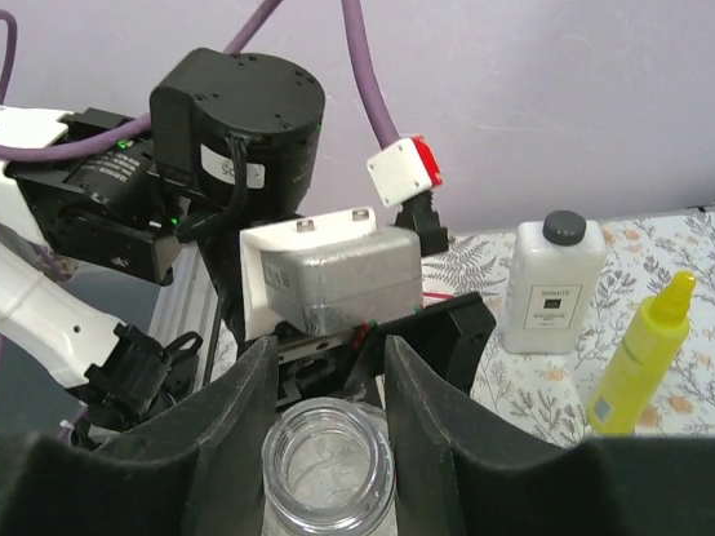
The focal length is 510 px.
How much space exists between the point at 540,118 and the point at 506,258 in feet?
0.60

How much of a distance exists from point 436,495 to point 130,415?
0.47 m

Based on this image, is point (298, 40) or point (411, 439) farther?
point (298, 40)

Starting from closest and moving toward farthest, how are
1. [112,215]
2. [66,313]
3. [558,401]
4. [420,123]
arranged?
[112,215] < [66,313] < [558,401] < [420,123]

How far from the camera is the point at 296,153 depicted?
0.21 meters

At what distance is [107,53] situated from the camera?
564mm

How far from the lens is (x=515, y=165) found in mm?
699

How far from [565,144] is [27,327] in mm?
647

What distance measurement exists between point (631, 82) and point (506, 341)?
1.144 ft

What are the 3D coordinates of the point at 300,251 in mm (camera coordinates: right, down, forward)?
(-18, -5, 160)

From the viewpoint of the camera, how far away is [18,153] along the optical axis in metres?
0.25

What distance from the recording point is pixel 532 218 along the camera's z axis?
2.506 ft

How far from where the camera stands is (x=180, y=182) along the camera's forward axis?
0.23 m

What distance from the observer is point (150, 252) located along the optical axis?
250 mm

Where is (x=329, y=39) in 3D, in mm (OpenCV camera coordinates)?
(-31, -253, 567)

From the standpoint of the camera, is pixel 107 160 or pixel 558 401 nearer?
pixel 107 160

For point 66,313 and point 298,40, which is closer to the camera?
point 66,313

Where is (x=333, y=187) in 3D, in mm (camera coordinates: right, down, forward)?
(-34, -111, 711)

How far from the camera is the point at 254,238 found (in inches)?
6.98

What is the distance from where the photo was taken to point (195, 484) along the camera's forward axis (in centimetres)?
6.0

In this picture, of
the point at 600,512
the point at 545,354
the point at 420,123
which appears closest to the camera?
the point at 600,512

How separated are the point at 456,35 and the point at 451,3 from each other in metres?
0.04

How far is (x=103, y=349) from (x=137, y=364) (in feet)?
0.12
